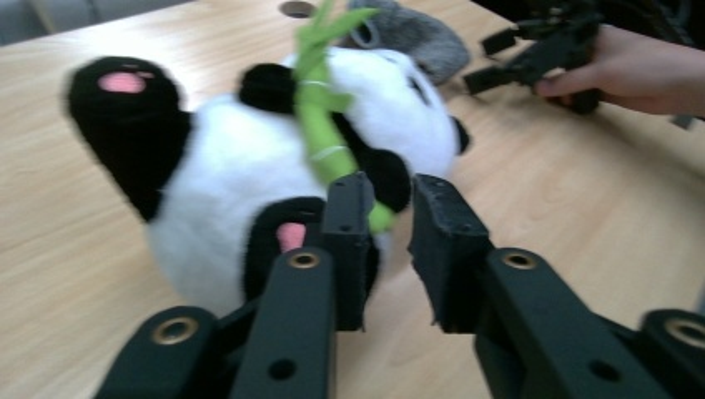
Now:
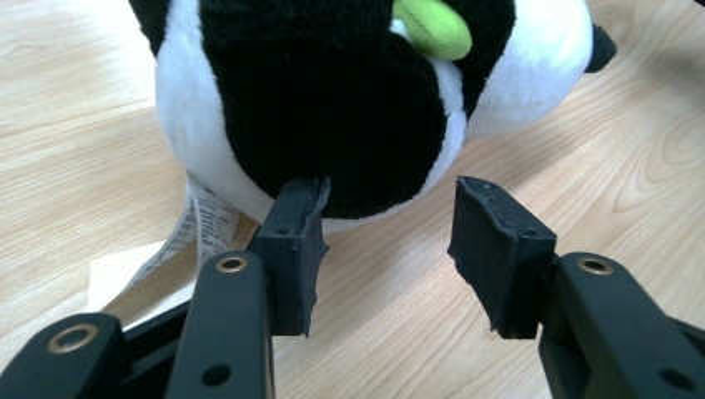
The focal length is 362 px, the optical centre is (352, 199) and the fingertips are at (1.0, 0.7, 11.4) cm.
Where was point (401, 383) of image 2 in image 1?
out of view
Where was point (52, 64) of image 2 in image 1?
[42, 185]
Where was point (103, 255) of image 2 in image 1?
[90, 335]
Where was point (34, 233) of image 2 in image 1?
[33, 326]
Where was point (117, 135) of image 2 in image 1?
[95, 237]
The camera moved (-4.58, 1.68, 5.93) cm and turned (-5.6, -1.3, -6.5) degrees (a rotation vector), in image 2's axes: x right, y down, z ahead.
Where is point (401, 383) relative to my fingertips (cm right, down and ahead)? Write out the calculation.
Match in image 1: out of view, so can't triangulate
Depth: about 15.6 cm
Right of the camera = (x - centre x) * depth / focal length = (401 - 352) * 15.6 / 362 = 2.1 cm
Down from the camera = (y - centre y) * depth / focal length = (383 - 199) * 15.6 / 362 = 7.9 cm
From the fingertips = (right, down, depth) - fingertips = (2.1, 7.9, 15.6) - (1.0, 0.7, 11.4) = (1.1, 7.2, 4.2) cm
Between the fingers? no
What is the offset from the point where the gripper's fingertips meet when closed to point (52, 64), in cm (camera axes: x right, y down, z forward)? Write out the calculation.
Match in image 1: (42, 185)
Lens distortion: small
With the camera's turn undone = (42, 185) rotated by (5.6, 1.3, 6.5) degrees = (58, 115)
Disparity in y = 115 - 64 = 51 px
Pixels from centre = 115 - 199 = -84 px
Depth = (focal length * move down - pixels from centre * move ahead) / disparity = (362 * 1.68 - (-84) * 5.93) / 51 = (608.16 - (-498.12)) / 51 = 1106.28 / 51 = 21.7 cm
Right of the camera: about -18.2 cm
Down from the camera: about -8.3 cm
From the fingertips = (right, down, depth) - fingertips = (-18.2, -8.3, 21.7) - (1.0, 0.7, 11.4) = (-19.2, -9.0, 10.3) cm
Between the fingers? no
